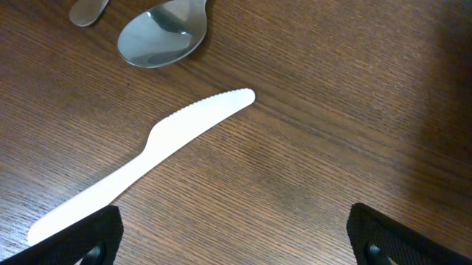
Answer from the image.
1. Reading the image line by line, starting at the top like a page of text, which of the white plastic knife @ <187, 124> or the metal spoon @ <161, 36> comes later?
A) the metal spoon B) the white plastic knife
B
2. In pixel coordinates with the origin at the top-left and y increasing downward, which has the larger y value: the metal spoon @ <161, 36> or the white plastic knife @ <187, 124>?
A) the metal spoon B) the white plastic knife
B
